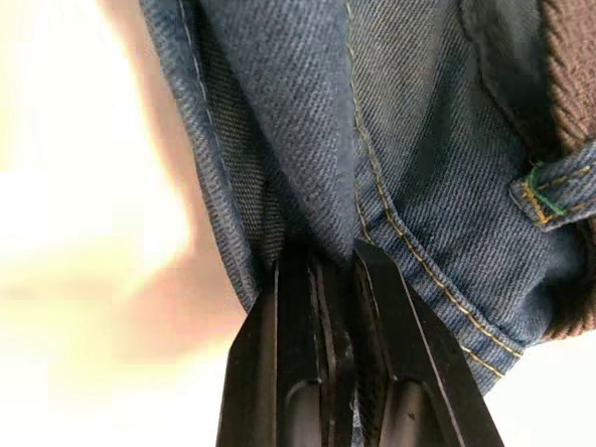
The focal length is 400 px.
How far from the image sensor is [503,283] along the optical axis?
0.093 metres

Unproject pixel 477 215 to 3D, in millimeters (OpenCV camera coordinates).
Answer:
(43, -2, 95)

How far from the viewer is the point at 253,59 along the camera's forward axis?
6.1 centimetres

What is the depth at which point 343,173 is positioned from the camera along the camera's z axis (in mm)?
74

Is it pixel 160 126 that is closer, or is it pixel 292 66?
pixel 292 66

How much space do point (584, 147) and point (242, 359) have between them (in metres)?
0.079

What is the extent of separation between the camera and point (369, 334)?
6.7 cm

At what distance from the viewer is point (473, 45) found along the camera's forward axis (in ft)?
0.327

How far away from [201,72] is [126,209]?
0.110ft

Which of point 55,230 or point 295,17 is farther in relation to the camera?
point 55,230

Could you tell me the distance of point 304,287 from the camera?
70mm

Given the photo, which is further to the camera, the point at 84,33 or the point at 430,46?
the point at 430,46

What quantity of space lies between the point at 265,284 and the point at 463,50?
0.079 meters

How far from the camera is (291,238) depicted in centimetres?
8.3

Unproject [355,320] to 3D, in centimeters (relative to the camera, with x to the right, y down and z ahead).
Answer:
(1.0, 1.8, 7.3)

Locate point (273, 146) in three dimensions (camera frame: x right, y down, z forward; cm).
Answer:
(-0.5, -1.4, 7.1)

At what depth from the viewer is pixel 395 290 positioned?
0.071 m

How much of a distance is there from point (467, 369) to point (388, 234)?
0.041 metres

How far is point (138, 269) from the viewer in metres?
0.089

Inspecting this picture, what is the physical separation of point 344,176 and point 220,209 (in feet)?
0.092

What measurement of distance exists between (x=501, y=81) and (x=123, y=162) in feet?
0.301
